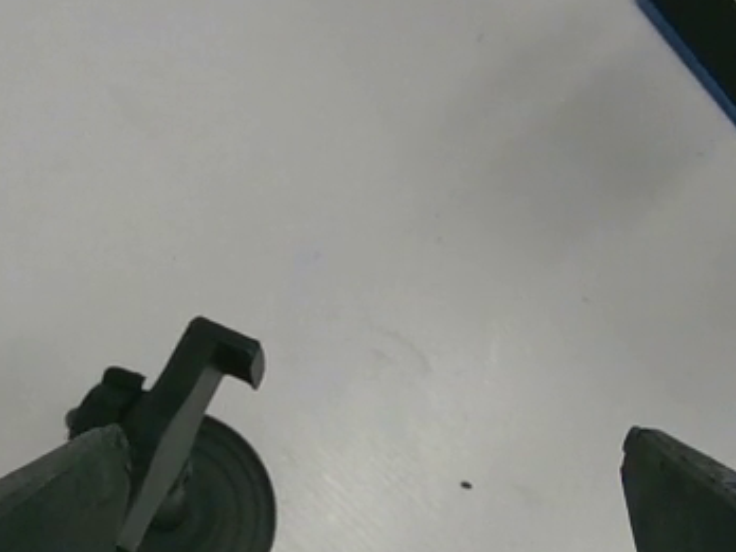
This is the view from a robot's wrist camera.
Q: The surface at (x=578, y=199) — depth?
A. 54.7 centimeters
B. 34.0 centimeters
A: A. 54.7 centimeters
Q: Range to the surface at (x=614, y=157)?
A. 17.3 centimeters
B. 56.7 centimeters
C. 31.3 centimeters
A: B. 56.7 centimeters
Q: I want to know how far the surface at (x=328, y=225) is from the surface at (x=614, y=157).
A. 20.7 centimeters
B. 10.7 centimeters
A: A. 20.7 centimeters
Q: Find the depth of the surface at (x=204, y=276).
A. 11.1 centimeters
B. 47.1 centimeters
C. 22.8 centimeters
D. 97.0 centimeters
A: B. 47.1 centimeters
Q: 31 centimeters: is the surface at (x=402, y=197) farther than that from the camera?
A. No
B. Yes
A: B. Yes
Q: how far away is the surface at (x=517, y=221) from the camera in this shot
A. 172.6 centimeters
B. 95.7 centimeters
C. 311.4 centimeters
D. 53.0 centimeters
A: D. 53.0 centimeters
Q: From where this photo was taken, how far away is the surface at (x=318, y=244)?
A. 79.1 centimeters
B. 49.4 centimeters
C. 126.6 centimeters
A: B. 49.4 centimeters
Q: How far does the surface at (x=204, y=276) sit from the surface at (x=578, y=199)?
A. 5.1 centimeters
B. 24.7 centimeters
C. 11.2 centimeters
A: B. 24.7 centimeters
